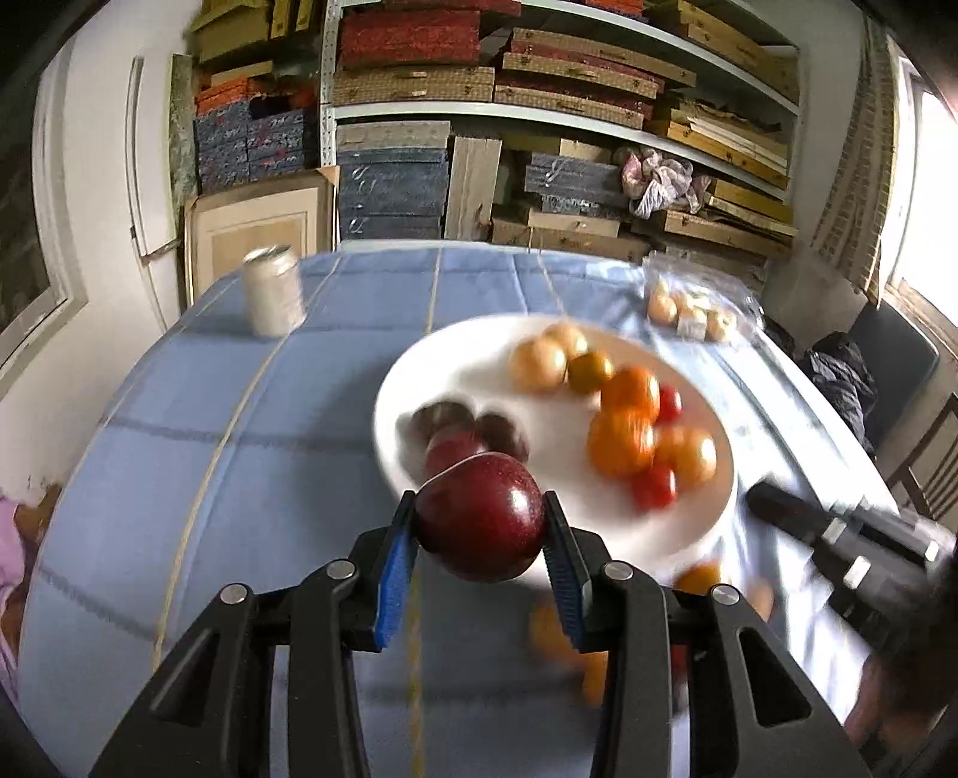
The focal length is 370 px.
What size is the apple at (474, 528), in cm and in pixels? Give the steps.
True span: about 3.7 cm
Edges: (432, 555), (538, 487)
Span in the image = sqrt((538 - 432)^2 + (555 - 487)^2) = 126 px
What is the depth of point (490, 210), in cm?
119.4
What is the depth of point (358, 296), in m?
0.424
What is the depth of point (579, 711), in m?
0.130
